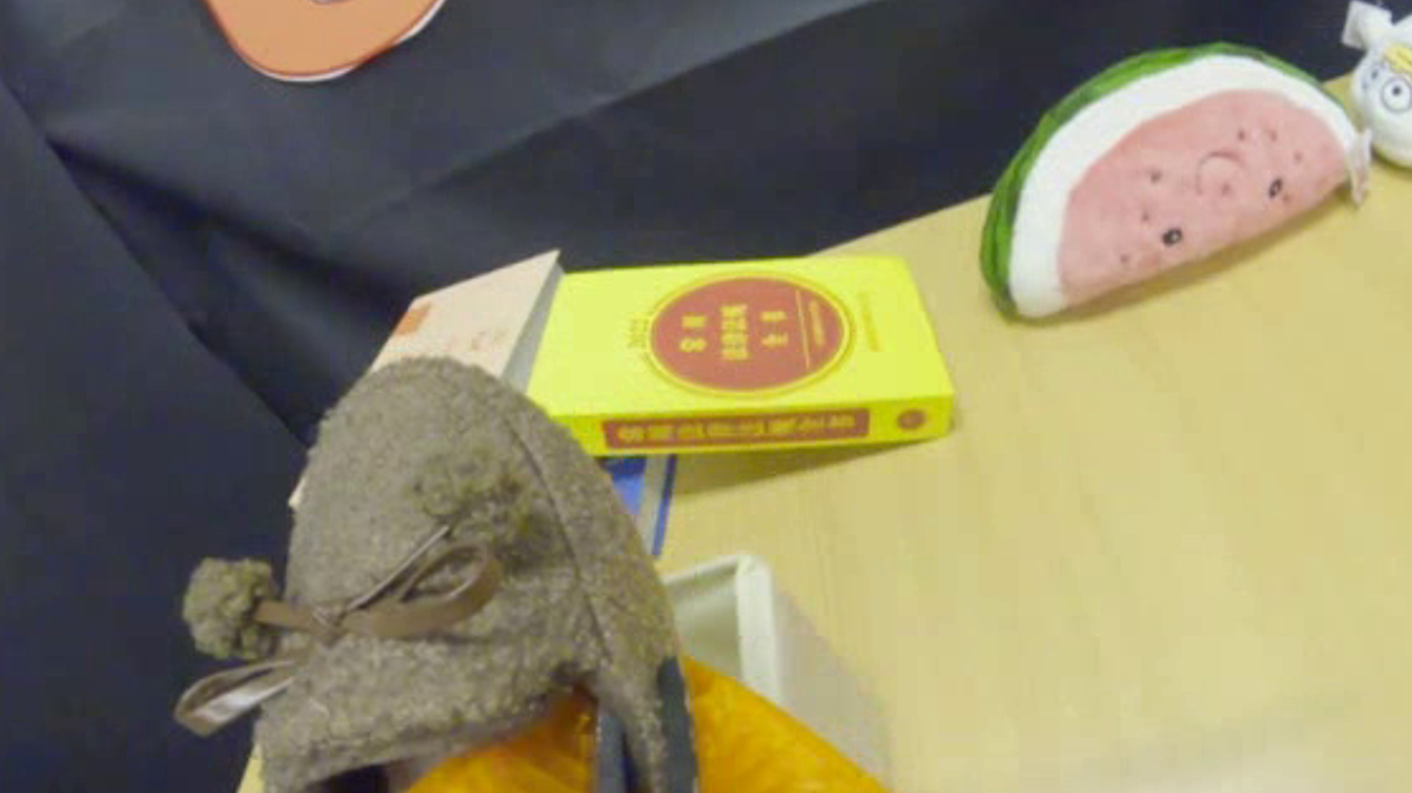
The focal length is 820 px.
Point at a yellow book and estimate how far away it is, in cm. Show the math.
Position in the image: (749, 350)
Endpoints: (532, 369), (937, 345)
Apparent span = sqrt((937 - 532)^2 + (369 - 345)^2) = 406 px
Actual span ≈ 26.5 cm
Depth = focal length * actual span / apparent span = 820 * 26.5 / 406 = 53.5 cm
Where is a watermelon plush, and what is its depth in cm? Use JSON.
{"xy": [1200, 143], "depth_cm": 45.1}
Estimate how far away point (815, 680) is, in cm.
27.4
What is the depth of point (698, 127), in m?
0.784
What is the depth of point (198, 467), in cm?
84.7
